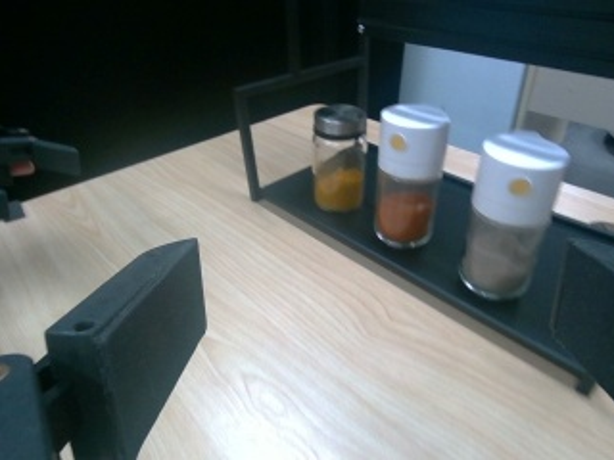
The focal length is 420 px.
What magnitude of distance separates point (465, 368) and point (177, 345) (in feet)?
0.912

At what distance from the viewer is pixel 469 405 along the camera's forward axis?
28.4 centimetres

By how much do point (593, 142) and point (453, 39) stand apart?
2081 mm

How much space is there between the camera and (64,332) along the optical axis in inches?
2.50

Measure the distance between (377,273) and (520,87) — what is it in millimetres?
1503

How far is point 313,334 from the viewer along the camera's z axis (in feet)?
1.164

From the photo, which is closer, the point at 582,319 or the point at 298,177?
the point at 582,319

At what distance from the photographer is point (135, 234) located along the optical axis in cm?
50.9

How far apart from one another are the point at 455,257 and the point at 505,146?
0.135 meters

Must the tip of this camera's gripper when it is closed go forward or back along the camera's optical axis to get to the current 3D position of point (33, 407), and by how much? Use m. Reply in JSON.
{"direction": "back", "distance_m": 0.057}

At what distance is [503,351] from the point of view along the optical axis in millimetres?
318

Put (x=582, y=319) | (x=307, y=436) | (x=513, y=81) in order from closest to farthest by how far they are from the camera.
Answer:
(x=582, y=319), (x=307, y=436), (x=513, y=81)

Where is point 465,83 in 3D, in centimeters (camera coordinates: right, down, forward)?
(68.1, -63.2, 174.0)

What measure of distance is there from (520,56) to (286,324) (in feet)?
1.107

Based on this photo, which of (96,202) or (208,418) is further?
(96,202)

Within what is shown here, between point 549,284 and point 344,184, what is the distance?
0.743ft

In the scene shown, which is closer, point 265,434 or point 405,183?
point 265,434

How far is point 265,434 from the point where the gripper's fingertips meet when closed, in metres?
0.222

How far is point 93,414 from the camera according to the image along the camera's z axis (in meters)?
0.066

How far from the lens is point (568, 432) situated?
26.0 cm

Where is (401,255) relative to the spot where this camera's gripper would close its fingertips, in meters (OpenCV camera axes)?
(0.076, 0.019, 0.298)

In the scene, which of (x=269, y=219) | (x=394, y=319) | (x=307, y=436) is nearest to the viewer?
(x=307, y=436)

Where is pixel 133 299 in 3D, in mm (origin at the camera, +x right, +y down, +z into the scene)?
(-29, 12, 73)

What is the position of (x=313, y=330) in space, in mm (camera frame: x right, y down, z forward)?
(6, 86, 359)

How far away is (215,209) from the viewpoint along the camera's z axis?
541 millimetres

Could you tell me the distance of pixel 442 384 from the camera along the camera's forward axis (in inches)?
11.82

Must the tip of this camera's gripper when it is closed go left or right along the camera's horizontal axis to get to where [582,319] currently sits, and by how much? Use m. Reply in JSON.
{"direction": "right", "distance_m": 0.040}
